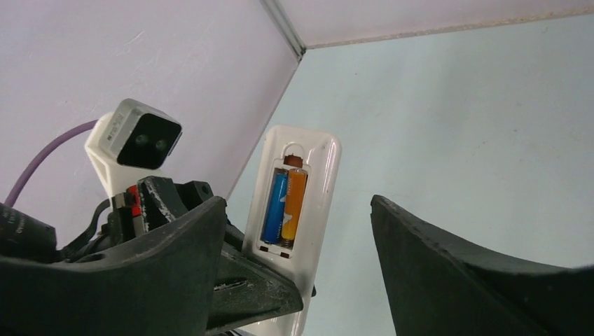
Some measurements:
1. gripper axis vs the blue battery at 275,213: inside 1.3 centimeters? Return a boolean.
False
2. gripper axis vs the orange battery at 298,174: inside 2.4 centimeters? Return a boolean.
True
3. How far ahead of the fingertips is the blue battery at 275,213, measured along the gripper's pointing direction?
11 millimeters or so.
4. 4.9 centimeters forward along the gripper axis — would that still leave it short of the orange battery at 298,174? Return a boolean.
False
